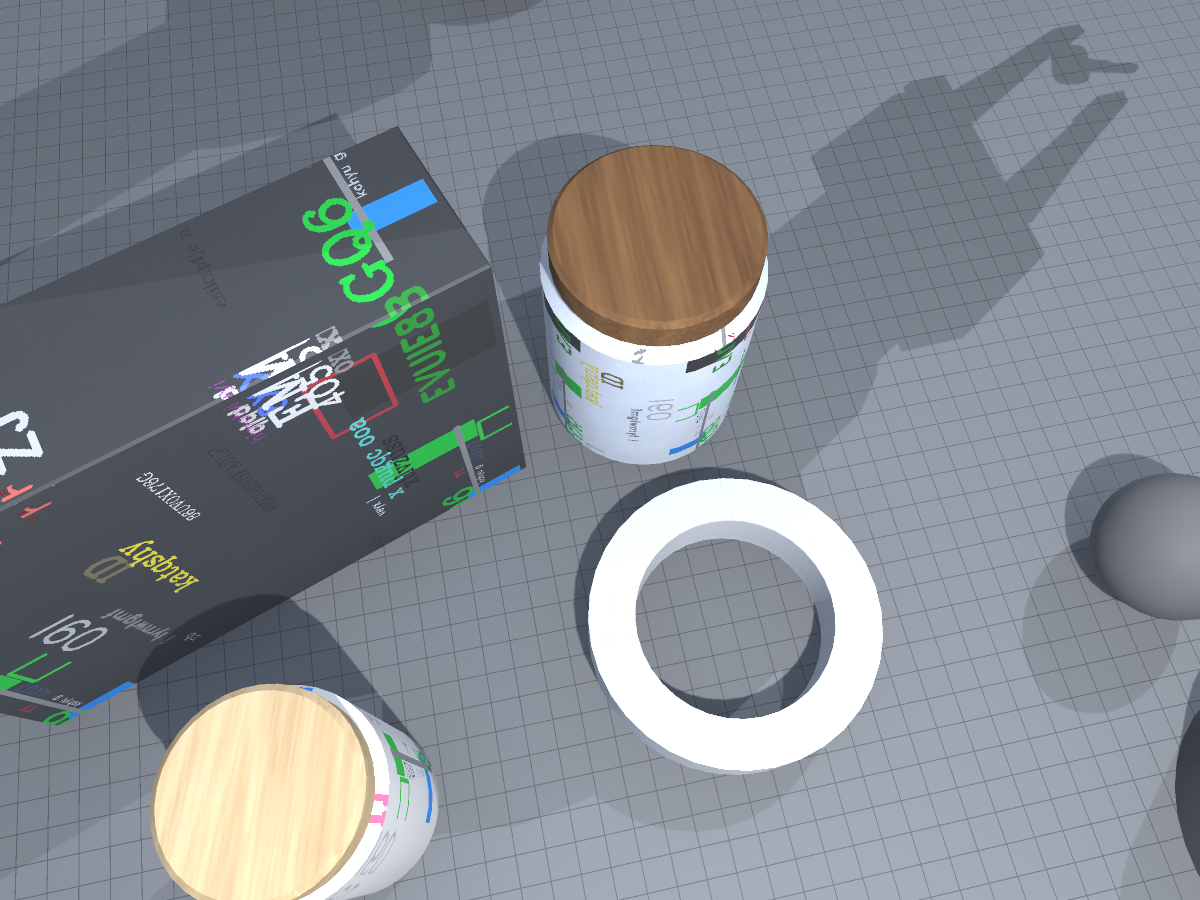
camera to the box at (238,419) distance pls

25.5 centimeters

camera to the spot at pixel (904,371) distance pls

42.1 centimeters

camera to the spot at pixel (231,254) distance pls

26.0 centimeters

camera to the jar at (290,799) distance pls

23.9 centimeters

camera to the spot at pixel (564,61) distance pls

49.1 centimeters

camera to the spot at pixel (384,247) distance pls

26.2 centimeters

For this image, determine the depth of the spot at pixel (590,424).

37.4 centimeters

